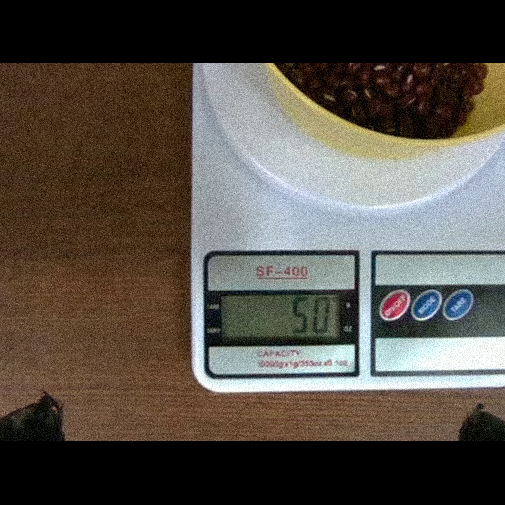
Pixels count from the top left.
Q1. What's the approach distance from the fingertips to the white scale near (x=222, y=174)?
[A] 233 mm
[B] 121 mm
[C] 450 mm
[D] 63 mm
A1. B

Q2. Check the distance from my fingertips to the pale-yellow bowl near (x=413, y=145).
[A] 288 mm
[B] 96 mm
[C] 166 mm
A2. B

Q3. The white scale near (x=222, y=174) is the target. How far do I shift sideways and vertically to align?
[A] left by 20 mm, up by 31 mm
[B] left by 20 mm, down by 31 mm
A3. A

